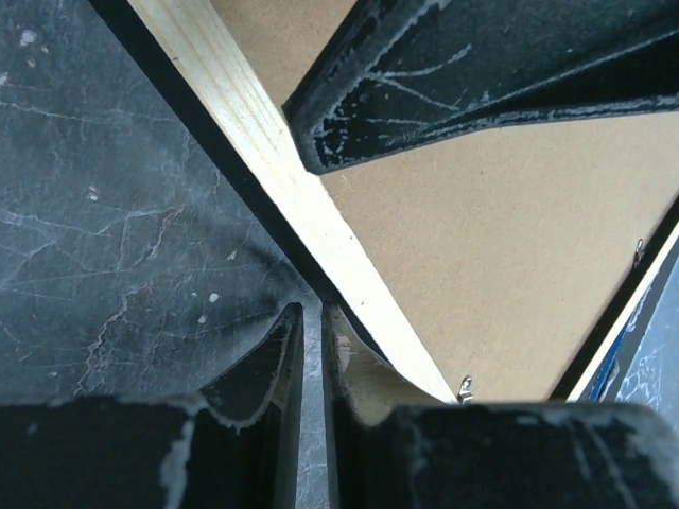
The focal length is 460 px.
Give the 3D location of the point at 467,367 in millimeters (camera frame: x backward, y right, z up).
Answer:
(-219, 60, -53)

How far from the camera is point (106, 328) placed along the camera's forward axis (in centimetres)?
11.7

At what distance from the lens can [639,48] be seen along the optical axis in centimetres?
6.7

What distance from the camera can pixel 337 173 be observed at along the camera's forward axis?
5.54 inches

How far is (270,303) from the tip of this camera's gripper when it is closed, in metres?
0.01

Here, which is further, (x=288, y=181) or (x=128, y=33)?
(x=288, y=181)

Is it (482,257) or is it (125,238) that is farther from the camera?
(482,257)

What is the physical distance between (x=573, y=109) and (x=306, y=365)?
4.88 inches

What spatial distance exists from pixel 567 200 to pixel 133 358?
0.21 metres

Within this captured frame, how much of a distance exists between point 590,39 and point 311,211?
0.08 meters

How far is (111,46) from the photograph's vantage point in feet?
0.33

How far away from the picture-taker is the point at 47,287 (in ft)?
0.34

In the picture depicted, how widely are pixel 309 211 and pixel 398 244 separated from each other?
50 millimetres

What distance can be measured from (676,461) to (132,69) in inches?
4.63

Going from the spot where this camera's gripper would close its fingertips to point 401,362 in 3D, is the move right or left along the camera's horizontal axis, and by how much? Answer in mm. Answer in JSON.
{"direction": "right", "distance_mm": 32}

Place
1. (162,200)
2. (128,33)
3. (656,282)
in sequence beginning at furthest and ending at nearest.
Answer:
(656,282), (162,200), (128,33)

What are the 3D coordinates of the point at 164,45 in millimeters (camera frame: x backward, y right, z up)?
(-94, -37, 44)

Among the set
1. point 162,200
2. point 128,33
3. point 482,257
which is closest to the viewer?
point 128,33

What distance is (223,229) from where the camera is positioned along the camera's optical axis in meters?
0.13

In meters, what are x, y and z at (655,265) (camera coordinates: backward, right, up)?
(-0.333, 0.223, -0.008)

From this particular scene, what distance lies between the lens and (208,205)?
12.6 cm

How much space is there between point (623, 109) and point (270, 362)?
0.245 ft

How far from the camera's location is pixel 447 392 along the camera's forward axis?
0.654 ft

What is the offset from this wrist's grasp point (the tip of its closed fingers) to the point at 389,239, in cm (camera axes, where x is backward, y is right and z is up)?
(-1.4, 2.7, 2.5)

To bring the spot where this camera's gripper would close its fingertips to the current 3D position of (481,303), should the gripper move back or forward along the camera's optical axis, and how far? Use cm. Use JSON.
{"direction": "forward", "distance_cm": 6.3}

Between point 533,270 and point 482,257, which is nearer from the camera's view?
point 482,257

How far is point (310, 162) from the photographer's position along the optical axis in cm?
6.6
